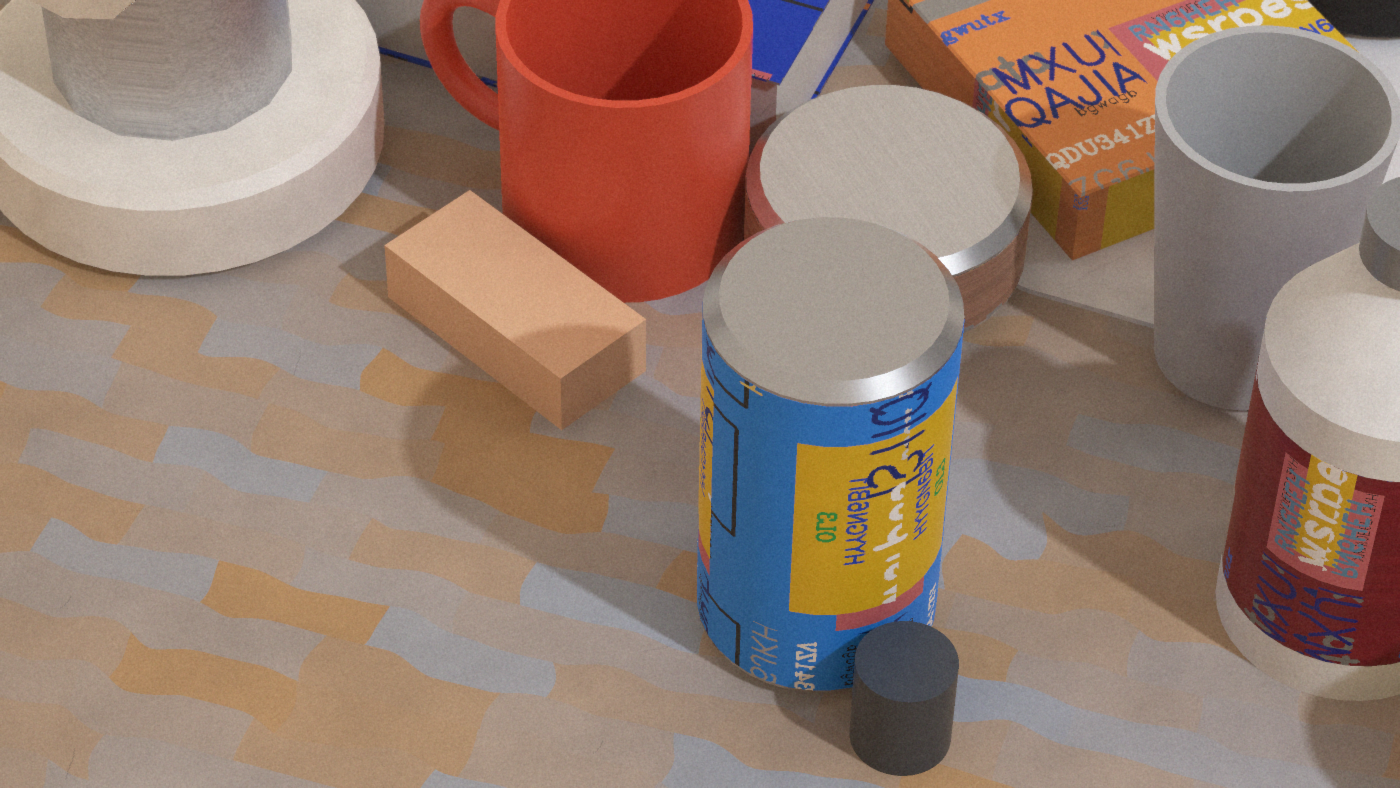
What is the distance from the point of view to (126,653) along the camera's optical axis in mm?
957

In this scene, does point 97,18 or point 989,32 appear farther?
point 989,32

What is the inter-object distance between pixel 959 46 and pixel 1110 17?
0.050 m

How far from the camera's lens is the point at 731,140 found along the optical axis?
40.41 inches

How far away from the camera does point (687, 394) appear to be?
1026mm

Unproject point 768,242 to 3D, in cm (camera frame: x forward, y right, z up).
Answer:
(89.5, 1.7, 3.9)

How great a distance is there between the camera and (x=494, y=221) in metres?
1.043

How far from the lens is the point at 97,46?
1024mm

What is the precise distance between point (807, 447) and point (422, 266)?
195 millimetres

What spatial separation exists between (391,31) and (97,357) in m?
0.158

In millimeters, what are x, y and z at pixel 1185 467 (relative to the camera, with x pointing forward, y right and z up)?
(1009, 140, -21)

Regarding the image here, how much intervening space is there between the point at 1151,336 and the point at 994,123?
80mm

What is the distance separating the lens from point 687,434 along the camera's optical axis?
1.015m

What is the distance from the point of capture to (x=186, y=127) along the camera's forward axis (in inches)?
41.09

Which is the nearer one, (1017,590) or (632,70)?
(1017,590)

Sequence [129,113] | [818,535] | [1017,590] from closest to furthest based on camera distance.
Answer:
[818,535] → [1017,590] → [129,113]

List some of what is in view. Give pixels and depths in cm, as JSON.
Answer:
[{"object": "block", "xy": [516, 309], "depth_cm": 101.8}, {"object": "cup", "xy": [1249, 225], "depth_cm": 95.7}]

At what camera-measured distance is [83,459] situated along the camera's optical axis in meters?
1.005
